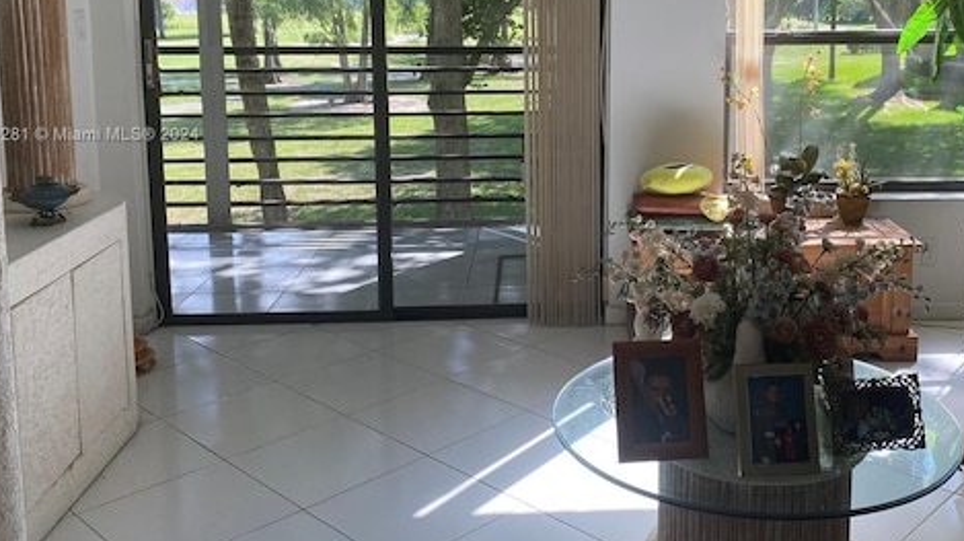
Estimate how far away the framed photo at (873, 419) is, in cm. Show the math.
Opposite edges: (827, 414), (922, 414)
Real size ≈ 20.3 cm
Size in the image = 922 - 827 = 95 px
Focal length ≈ 1030 px
Distance = focal length * real size / size in the image = 1030 * 20.3 / 95 = 220.1 cm
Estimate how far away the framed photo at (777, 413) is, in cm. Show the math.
Opposite edges: (776, 364), (776, 477)
Real size ≈ 23.3 cm
Size in the image = 477 - 364 = 113 px
Distance = focal length * real size / size in the image = 1030 * 23.3 / 113 = 212.4 cm
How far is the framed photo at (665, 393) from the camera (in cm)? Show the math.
Opposite edges: (659, 340), (659, 461)
Real size ≈ 25.7 cm
Size in the image = 461 - 340 = 121 px
Distance = focal length * real size / size in the image = 1030 * 25.7 / 121 = 218.8 cm
